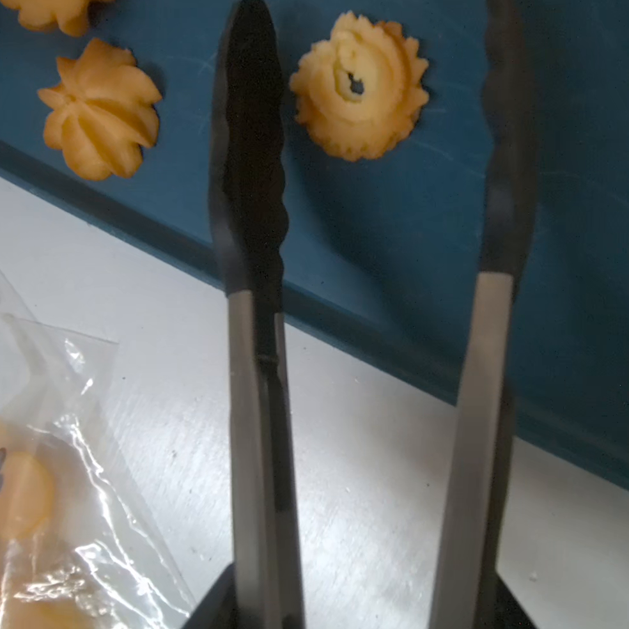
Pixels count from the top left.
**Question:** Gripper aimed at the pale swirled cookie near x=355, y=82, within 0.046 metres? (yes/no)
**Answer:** No.

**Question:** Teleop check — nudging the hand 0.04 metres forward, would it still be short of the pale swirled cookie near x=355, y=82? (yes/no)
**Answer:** Yes.

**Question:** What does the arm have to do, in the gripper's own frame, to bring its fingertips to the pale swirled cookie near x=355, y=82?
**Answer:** Right: 0.001 metres, up: 0.096 metres, forward: 0.093 metres.

